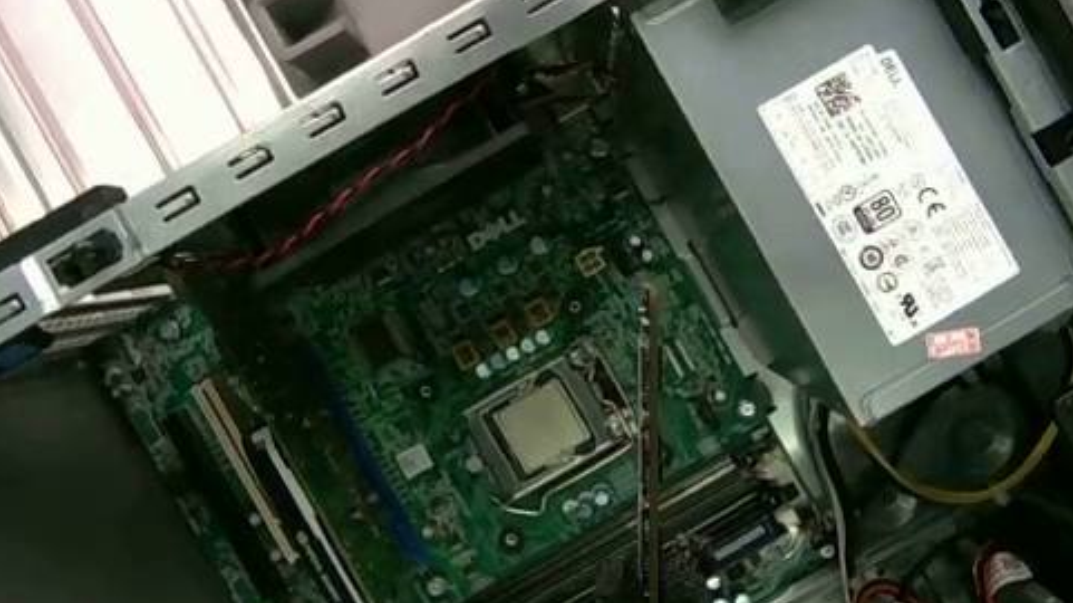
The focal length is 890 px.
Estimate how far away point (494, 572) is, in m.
0.386
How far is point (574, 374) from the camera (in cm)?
38.4
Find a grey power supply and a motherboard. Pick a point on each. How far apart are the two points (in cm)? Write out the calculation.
Grey power supply: at (846, 161), depth: about 24.8 cm
Motherboard: at (429, 508), depth: about 38.6 cm
Gap in the image plane: about 19.9 cm
Depth gap = 38.6 - 24.8 = 13.8 cm
Straight-line distance = sqrt(gap in the image plane^2 + depth gap^2) = sqrt(19.9^2 + 13.8^2) = 24.2 cm
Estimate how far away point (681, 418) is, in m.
0.389
